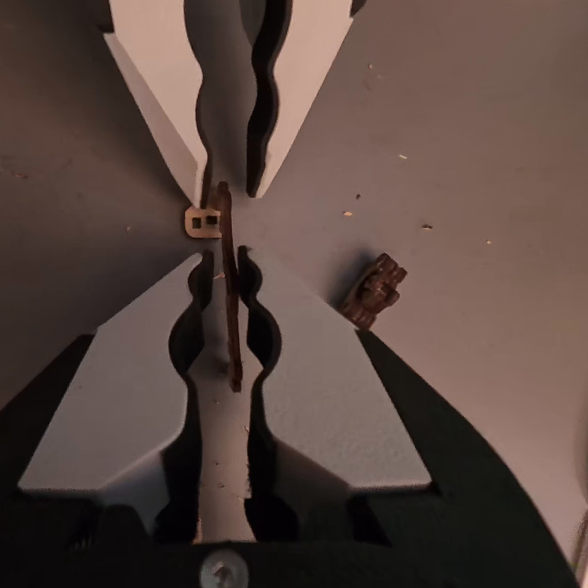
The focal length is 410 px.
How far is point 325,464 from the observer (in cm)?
6.9

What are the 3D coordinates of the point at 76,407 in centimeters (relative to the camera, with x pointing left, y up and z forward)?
(4.1, -2.1, 7.2)

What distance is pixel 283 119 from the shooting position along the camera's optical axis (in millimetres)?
132

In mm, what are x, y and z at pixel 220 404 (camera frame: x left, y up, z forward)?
(30, -42, 156)

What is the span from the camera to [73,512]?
57mm

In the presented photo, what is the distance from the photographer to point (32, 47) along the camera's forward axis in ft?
0.463

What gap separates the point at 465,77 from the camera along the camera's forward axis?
212 millimetres

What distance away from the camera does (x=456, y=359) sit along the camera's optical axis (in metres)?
0.195

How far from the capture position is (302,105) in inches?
5.21

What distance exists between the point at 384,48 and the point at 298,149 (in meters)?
0.067

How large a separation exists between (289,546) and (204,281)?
8.5 cm

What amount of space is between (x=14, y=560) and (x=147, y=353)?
0.138ft

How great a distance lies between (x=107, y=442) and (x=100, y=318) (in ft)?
0.286

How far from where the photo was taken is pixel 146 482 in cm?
6.5

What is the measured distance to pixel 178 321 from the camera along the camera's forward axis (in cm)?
9.6

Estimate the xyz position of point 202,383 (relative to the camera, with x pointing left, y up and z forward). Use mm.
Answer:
(36, -34, 154)
